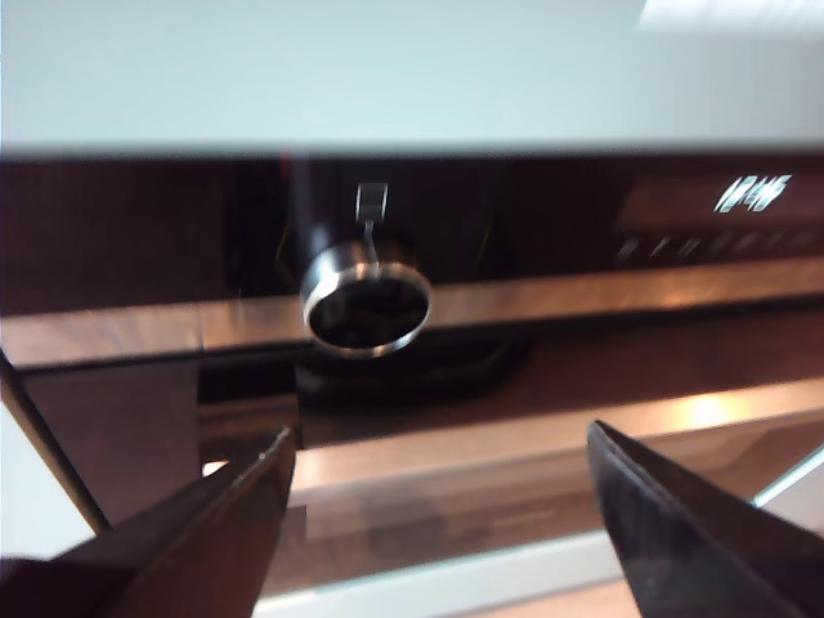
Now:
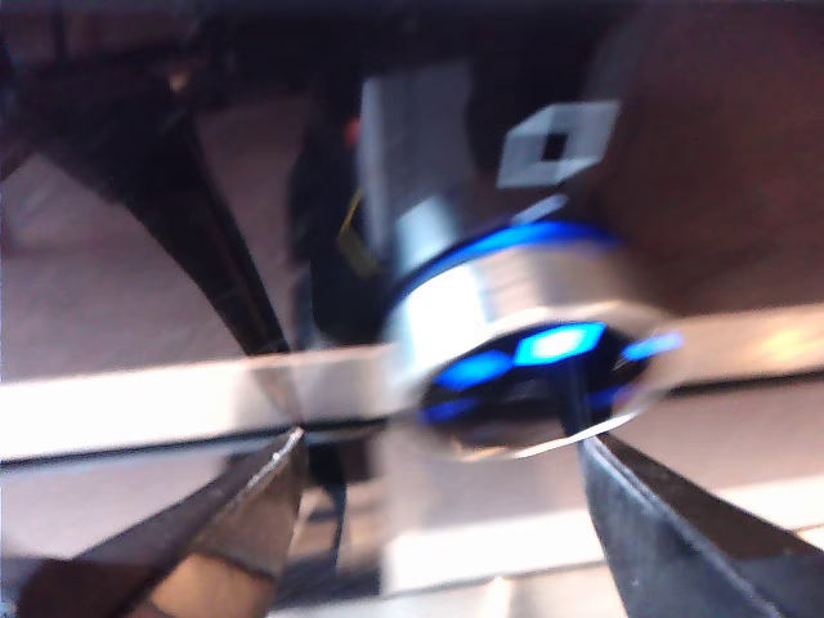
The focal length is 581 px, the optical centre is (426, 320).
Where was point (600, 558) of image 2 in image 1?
[423, 466]
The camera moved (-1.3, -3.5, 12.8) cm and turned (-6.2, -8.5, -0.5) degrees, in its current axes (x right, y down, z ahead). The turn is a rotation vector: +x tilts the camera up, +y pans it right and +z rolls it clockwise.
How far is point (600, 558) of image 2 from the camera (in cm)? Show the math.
In image 1: (423, 466)
Lens distortion: small
Corrected for the turn = (423, 466) rotated by (6.2, 8.5, 0.5) degrees = (508, 402)
Disparity in y = 402 − 558 = -156 px
Pixels from centre = 402 − 320 = 82 px
Depth = (focal length × move down − pixels from centre × move ahead) / disparity = (581 × (-3.5) − 82 × 12.8) / (-156) = (-2033.5 − 1049.6) / (-156) = -3083.1 / (-156) = 19.8 cm
